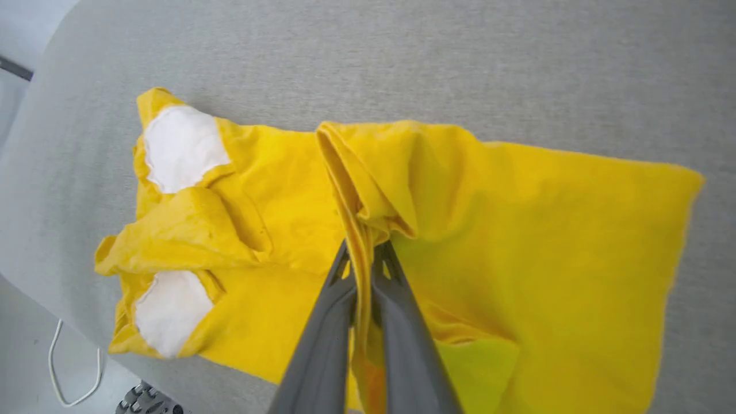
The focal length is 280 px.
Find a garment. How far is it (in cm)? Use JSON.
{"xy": [535, 232], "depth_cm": 12.7}
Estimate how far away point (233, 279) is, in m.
0.18
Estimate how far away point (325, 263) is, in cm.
15.9
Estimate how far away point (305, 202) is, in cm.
16.7
